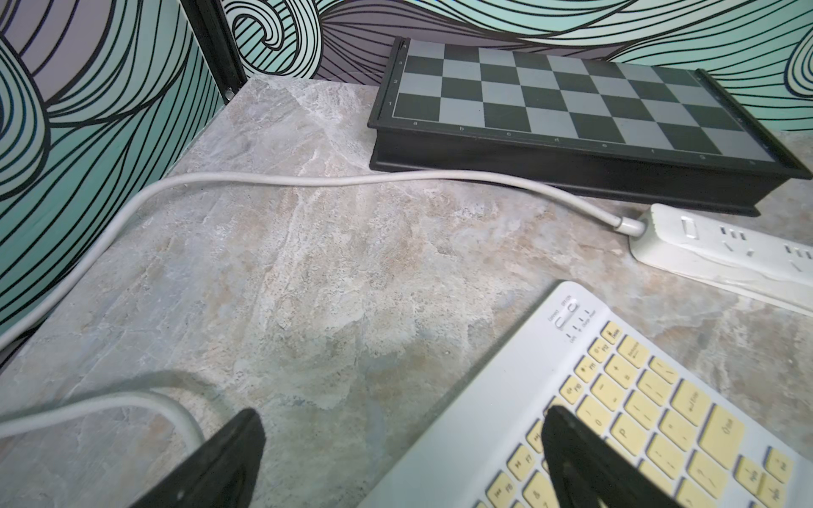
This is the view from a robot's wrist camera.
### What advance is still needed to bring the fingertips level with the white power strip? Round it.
12 cm

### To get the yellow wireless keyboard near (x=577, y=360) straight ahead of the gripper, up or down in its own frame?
Down

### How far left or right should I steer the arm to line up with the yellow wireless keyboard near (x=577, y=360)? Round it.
Right 11 cm

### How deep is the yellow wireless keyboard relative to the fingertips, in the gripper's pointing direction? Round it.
7 cm

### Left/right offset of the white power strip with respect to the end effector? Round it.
Right 24 cm

